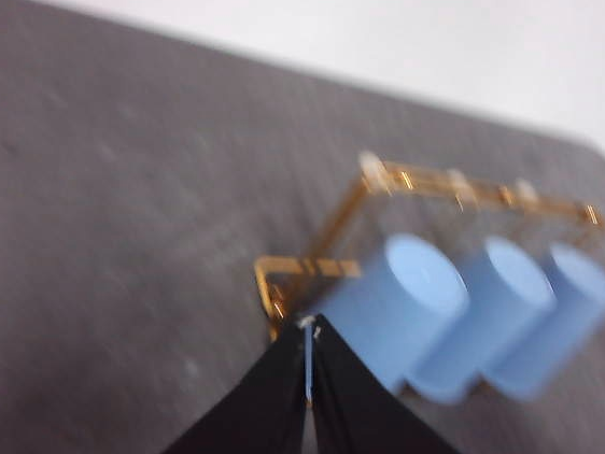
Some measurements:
Please tell me the depth of the point at (5,141) as seen from the camera. Reply in plain English.
That's 0.421 metres.

Taking depth into account, what's the distance between the point at (350,391) and the point at (93,288)? Reply in plain English.
Roughly 0.323 metres in a straight line.

camera to the point at (93,288) distance pls
Reply in plain English.
Roughly 0.365 metres from the viewpoint.

Can you estimate how far the point at (222,67) is from the point at (502,326)? Reply in plain English.
It comes to 0.488 metres.

I need the actual distance from the point at (494,377) to the point at (5,141), not the on-screen one. Reply in plain English.
~0.451 metres

Roughly how much farther back than the point at (350,391) is the point at (566,260)? Reply in plain English.
Looks like 0.289 metres.

Can you see whether the point at (494,377) or the point at (222,67) is farther from the camera? Reply in plain English.
The point at (222,67) sits farther back.

The point at (502,326) — depth? Reply in plain English.
The point at (502,326) sits about 0.324 metres away.

